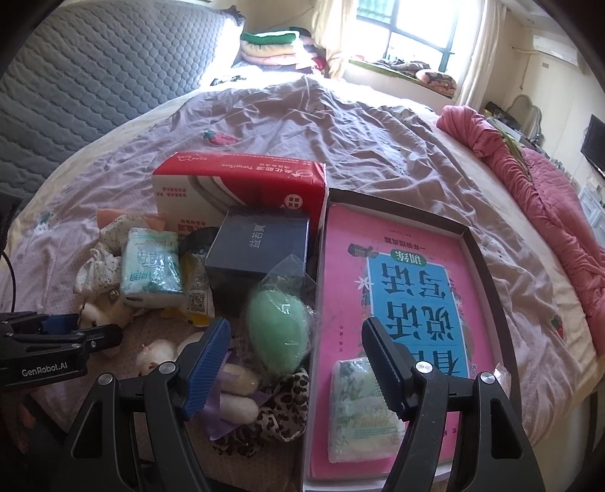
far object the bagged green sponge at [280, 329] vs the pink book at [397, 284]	The pink book
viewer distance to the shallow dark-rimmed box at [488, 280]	8.8 inches
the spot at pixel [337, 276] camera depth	9.0 inches
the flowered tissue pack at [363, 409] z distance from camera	5.0 inches
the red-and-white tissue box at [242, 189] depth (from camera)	7.8 inches
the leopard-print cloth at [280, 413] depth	5.0 inches
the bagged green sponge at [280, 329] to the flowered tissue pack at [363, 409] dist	3.1 inches
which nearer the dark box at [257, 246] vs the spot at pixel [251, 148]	The dark box at [257, 246]
